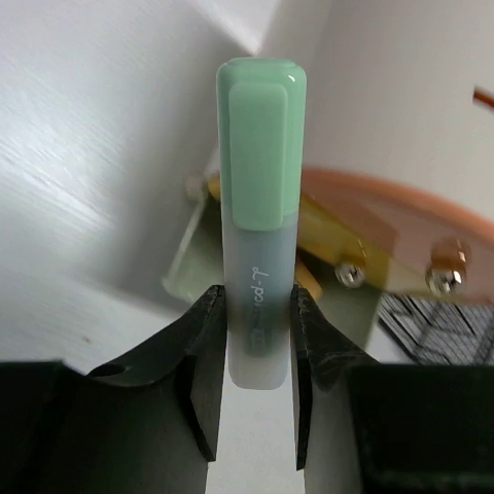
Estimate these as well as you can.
- estimated width of the pale green marker: 23 millimetres
- the pale green marker depth value: 103 millimetres
